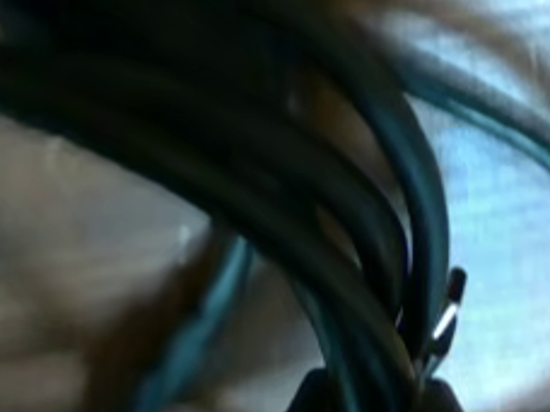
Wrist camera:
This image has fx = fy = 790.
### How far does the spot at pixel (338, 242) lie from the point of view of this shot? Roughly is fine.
Maybe 9 cm.

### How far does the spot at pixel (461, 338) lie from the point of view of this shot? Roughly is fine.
Maybe 13 cm.

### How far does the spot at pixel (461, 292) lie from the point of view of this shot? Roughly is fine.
Maybe 12 cm.

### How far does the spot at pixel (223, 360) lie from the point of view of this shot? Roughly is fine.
Maybe 13 cm.

